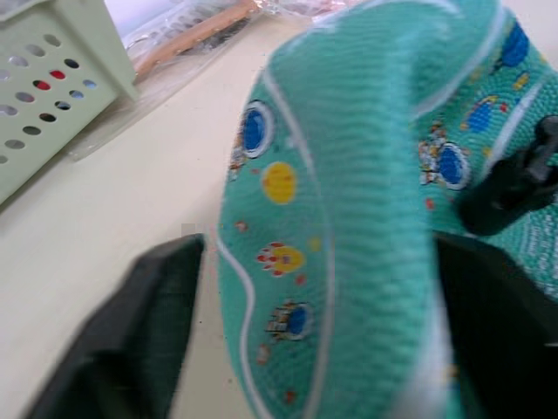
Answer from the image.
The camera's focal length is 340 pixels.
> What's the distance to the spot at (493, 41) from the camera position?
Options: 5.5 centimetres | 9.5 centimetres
9.5 centimetres
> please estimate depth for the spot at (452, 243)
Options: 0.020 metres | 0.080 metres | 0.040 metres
0.080 metres
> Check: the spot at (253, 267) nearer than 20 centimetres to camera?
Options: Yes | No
Yes
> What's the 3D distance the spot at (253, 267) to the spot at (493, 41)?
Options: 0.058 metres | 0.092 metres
0.092 metres
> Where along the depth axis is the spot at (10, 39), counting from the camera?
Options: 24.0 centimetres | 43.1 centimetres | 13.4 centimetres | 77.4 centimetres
24.0 centimetres
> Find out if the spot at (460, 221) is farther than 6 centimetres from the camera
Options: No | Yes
Yes
